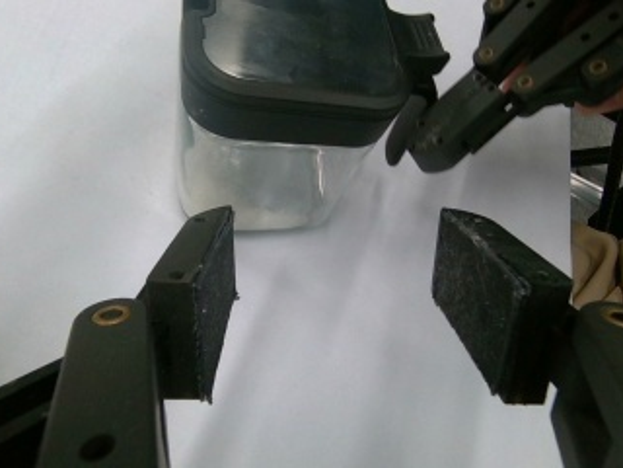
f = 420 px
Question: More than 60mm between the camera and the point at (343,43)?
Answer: yes

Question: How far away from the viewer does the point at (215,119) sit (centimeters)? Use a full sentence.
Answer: From the lens, the point at (215,119) is about 12.6cm away.

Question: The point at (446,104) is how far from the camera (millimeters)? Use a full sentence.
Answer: The range from the camera to the point at (446,104) is 173mm.

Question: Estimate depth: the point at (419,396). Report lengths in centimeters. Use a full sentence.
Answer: The camera sees the point at (419,396) at a depth of 18.4cm.

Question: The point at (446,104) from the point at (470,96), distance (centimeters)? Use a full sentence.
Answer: The distance separating the point at (446,104) and the point at (470,96) is roughly 0.9cm.

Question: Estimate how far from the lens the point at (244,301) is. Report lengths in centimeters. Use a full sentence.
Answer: The point at (244,301) sits 18.0cm from the camera.

